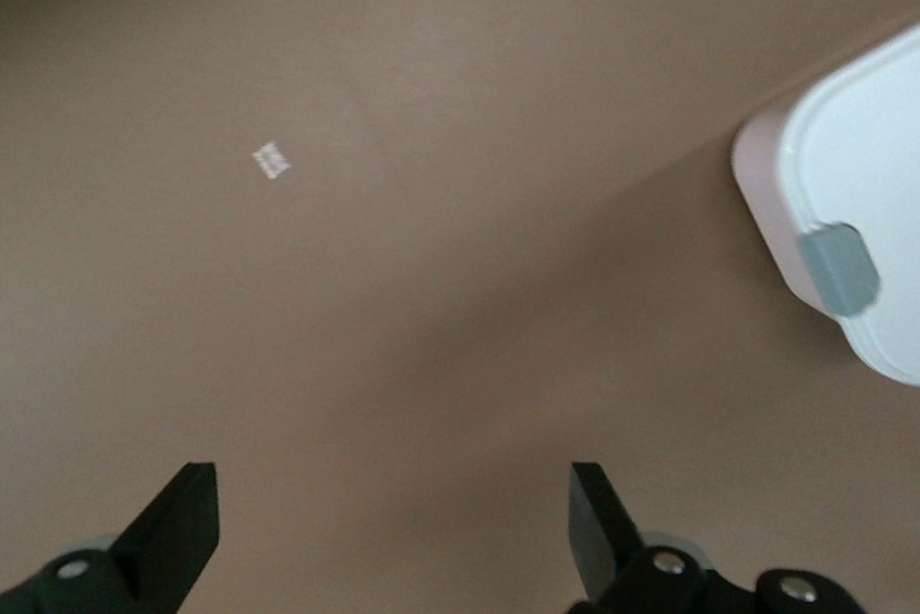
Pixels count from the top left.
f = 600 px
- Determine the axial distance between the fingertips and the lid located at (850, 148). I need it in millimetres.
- 247mm from the fingertips.
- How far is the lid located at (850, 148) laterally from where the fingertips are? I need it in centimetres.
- 29.3cm to the right, more or less.
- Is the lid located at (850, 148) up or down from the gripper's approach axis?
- You'd move up.
